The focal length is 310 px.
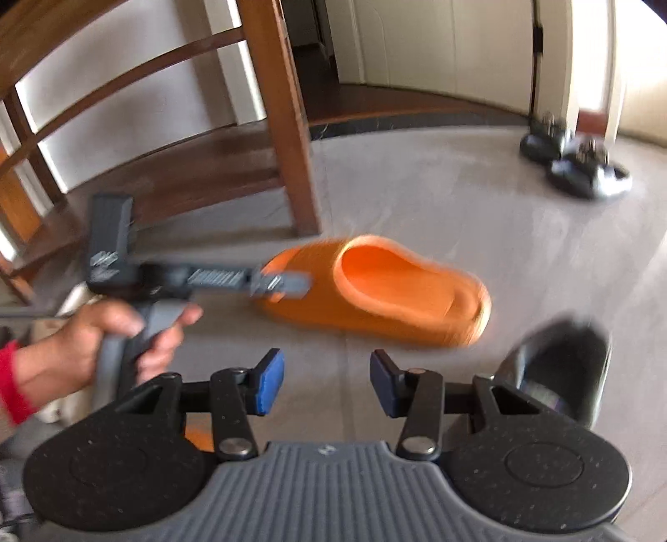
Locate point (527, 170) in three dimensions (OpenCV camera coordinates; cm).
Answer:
(37.3, -21.2, 46.9)

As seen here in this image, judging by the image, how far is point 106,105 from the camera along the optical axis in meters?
0.50

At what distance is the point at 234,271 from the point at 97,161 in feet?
2.38

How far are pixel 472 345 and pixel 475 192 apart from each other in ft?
0.91

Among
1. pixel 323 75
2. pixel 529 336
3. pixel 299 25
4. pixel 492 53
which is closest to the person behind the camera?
pixel 529 336

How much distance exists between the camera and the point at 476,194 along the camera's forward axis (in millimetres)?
435

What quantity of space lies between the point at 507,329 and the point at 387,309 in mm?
131

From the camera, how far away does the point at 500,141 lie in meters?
0.56

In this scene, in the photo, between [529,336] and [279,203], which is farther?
[279,203]

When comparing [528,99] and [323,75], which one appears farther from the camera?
[323,75]

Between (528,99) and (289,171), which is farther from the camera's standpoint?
(528,99)

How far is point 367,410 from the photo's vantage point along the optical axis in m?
0.25

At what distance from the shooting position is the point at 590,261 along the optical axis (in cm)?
30.9

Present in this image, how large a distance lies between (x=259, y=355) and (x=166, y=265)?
5.66 inches

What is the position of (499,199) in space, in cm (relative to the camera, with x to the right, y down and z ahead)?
(26.5, -13.2, 41.8)

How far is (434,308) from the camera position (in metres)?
0.28

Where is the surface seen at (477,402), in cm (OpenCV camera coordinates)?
(4.0, 3.2, 7.2)

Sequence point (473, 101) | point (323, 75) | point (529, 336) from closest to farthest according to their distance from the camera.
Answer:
point (529, 336)
point (473, 101)
point (323, 75)

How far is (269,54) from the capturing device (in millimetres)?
239

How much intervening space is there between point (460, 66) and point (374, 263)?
33.58 inches

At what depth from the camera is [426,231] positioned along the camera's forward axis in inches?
15.38

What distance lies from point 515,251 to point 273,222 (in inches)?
13.45

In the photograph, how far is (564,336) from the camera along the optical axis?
187mm
